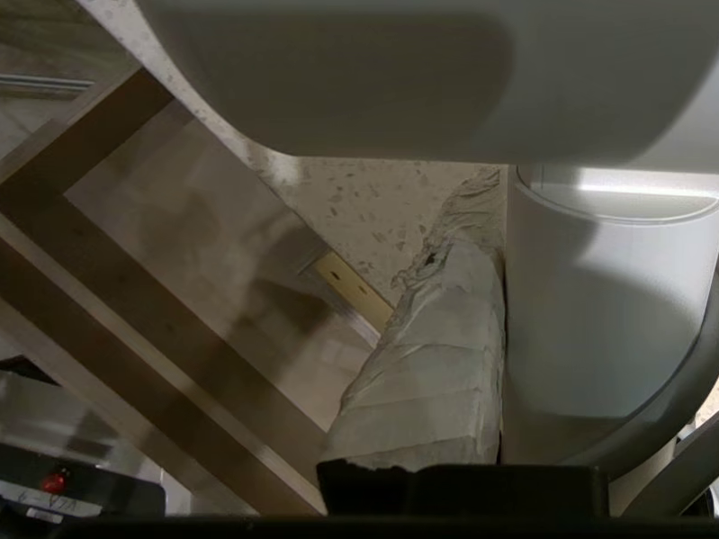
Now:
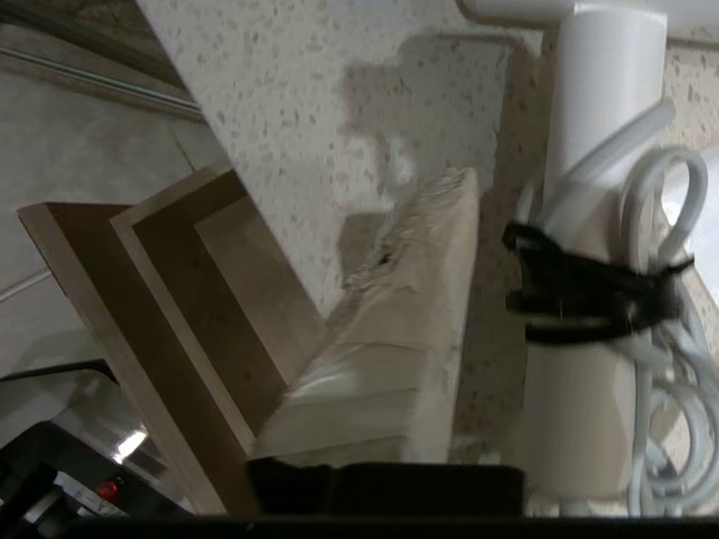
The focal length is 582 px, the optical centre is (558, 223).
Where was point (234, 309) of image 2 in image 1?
[138, 272]
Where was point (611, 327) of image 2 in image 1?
moved
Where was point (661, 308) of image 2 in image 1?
moved
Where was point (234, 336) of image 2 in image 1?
[146, 297]
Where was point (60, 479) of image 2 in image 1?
out of view
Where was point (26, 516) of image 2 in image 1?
out of view
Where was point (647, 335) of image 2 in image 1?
moved
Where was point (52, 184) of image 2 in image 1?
out of view
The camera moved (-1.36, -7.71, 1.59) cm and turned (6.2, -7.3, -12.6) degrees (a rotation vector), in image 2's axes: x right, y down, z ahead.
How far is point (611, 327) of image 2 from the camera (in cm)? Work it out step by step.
Match in image 1: it moved, so can't triangulate
Depth by eye ≈ 17.4 cm
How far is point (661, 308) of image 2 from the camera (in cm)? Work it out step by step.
Match in image 1: it moved, so can't triangulate
Depth by eye ≈ 17.9 cm
